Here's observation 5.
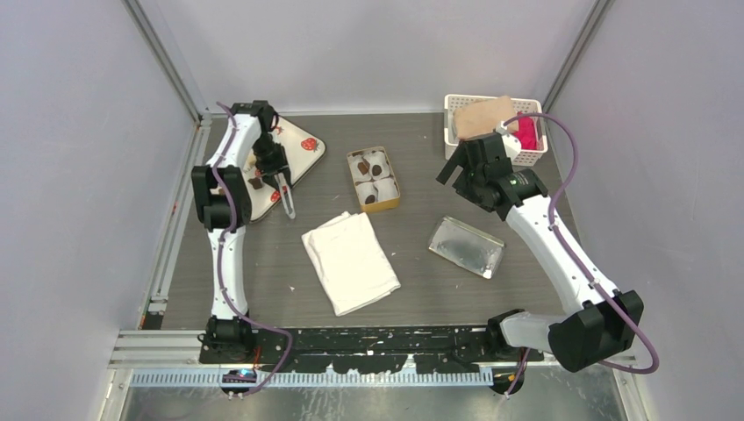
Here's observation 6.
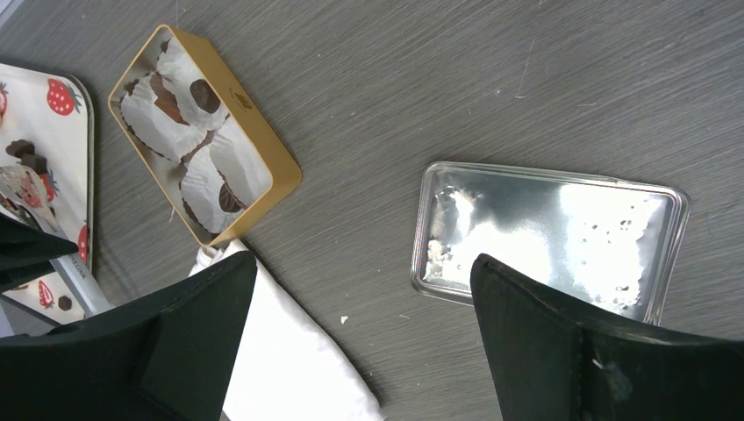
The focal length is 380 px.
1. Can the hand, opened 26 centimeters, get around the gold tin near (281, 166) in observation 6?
yes
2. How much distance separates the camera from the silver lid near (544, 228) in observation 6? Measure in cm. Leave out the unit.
31.0
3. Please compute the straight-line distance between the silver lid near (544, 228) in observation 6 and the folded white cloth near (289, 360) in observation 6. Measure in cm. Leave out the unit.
28.0
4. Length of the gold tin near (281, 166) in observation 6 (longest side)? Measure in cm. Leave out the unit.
20.4
